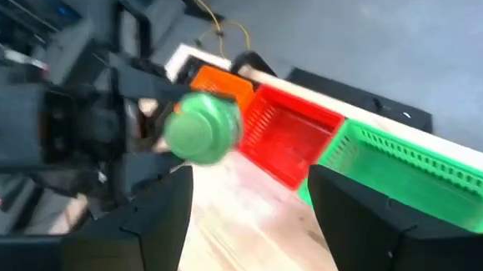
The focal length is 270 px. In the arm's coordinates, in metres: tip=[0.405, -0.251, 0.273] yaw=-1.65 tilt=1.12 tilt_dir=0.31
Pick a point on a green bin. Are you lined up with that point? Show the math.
Green bin: at (438, 186)
Going straight down, the gripper lands at: (395, 265)
Error right in the picture: about 0.066 m
Error up in the picture: about 0.070 m
Picture right, in the arm's axes = (cos(yaw), sin(yaw)) = (cos(-1.65), sin(-1.65)) = (-0.079, -0.997)
Picture up, in the arm's axes = (-sin(yaw), cos(yaw)) = (0.997, -0.079)
Move = error right * picture right + error up * picture up = 0.066 * (-0.079, -0.997) + 0.070 * (0.997, -0.079) = (0.065, -0.071) m
New position = tip + move = (0.405, -0.251) + (0.065, -0.071) = (0.470, -0.322) m
Distance to move = sqrt(0.065^2 + (-0.071)^2) = 0.096 m
Lined up (within 0.02 m)? 0.096 >= 0.02, so no
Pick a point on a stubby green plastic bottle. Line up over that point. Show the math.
Stubby green plastic bottle: at (203, 127)
Going straight down, the gripper lands at: (395, 265)
Error right in the picture: about -0.021 m
Error up in the picture: about 0.026 m
Picture right, in the arm's axes = (cos(yaw), sin(yaw)) = (cos(-1.65), sin(-1.65)) = (-0.079, -0.997)
Picture up, in the arm's axes = (-sin(yaw), cos(yaw)) = (0.997, -0.079)
Move = error right * picture right + error up * picture up = -0.021 * (-0.079, -0.997) + 0.026 * (0.997, -0.079) = (0.028, 0.019) m
New position = tip + move = (0.405, -0.251) + (0.028, 0.019) = (0.433, -0.232) m
Distance to move = sqrt(0.028^2 + 0.019^2) = 0.034 m
Lined up before moving (within 0.02 m)? 0.034 >= 0.02, so no
